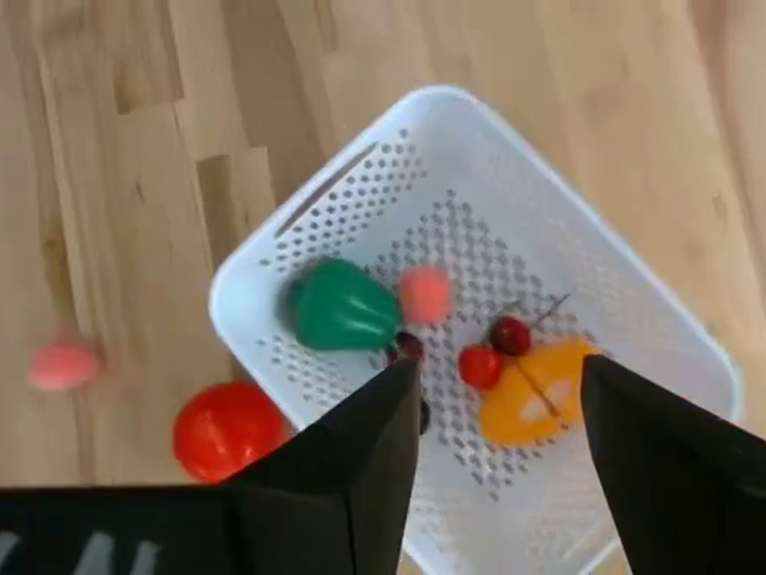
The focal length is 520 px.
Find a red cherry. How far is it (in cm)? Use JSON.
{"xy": [482, 364], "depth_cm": 27.4}
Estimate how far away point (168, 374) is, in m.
0.305
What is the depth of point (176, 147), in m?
0.316
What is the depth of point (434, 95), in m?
0.223
